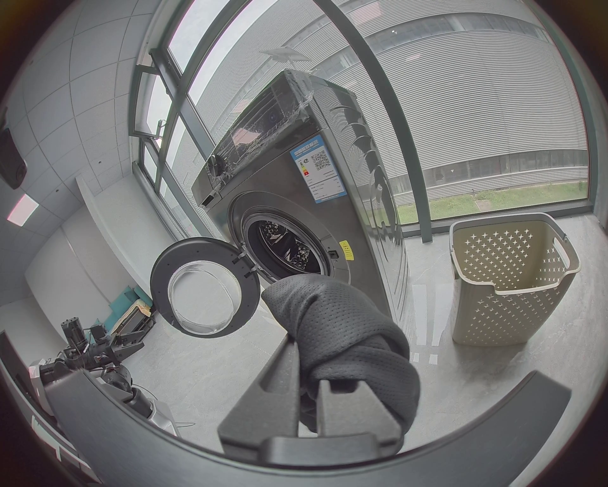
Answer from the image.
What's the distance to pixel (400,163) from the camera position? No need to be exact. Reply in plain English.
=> Pixel (400,163) sits about 76 centimeters away.
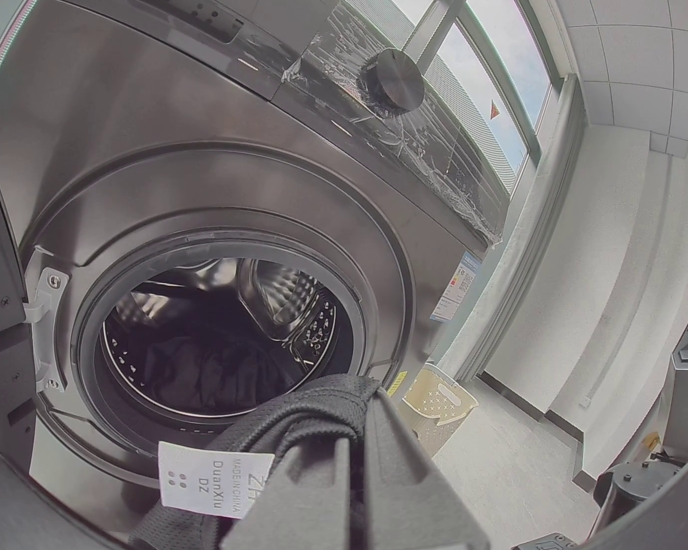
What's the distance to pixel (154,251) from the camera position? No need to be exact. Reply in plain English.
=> Pixel (154,251) sits about 17 centimeters away.
